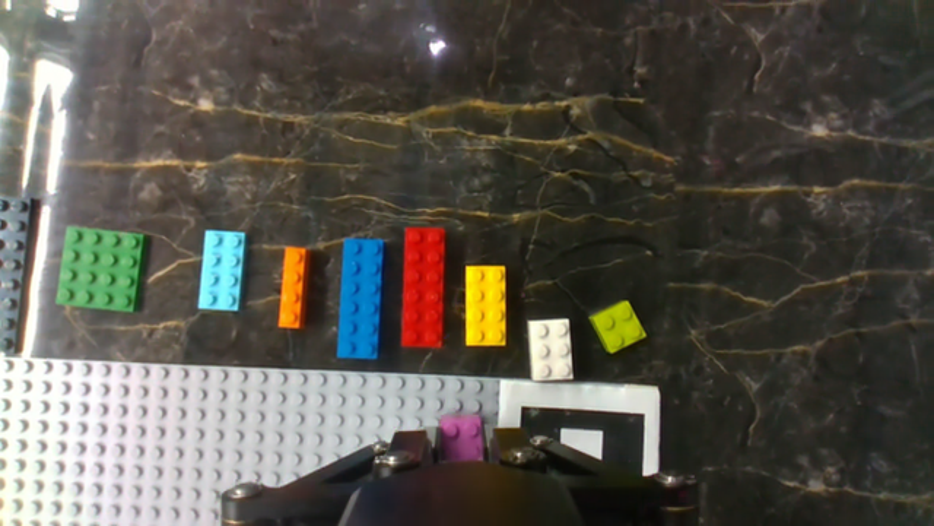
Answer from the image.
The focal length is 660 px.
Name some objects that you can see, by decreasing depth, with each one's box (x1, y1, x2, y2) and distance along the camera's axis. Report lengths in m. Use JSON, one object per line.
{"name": "gray lego baseplate", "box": [0, 197, 31, 357], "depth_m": 0.272}
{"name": "lime green lego brick", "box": [57, 226, 146, 313], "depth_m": 0.271}
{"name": "blue lego brick", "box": [198, 229, 247, 311], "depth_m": 0.270}
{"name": "white lego brick", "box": [498, 380, 661, 476], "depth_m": 0.268}
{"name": "gray lego baseplate", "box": [0, 359, 499, 526], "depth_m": 0.268}
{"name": "white lego brick", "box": [559, 428, 604, 460], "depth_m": 0.267}
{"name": "yellow lego brick", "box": [466, 266, 506, 346], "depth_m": 0.266}
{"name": "white lego brick", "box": [528, 319, 574, 381], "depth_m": 0.265}
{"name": "lime green lego brick", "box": [590, 301, 647, 354], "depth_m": 0.265}
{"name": "blue lego brick", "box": [337, 238, 384, 359], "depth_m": 0.264}
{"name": "red lego brick", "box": [401, 228, 445, 348], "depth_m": 0.264}
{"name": "yellow lego brick", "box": [279, 247, 309, 329], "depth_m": 0.264}

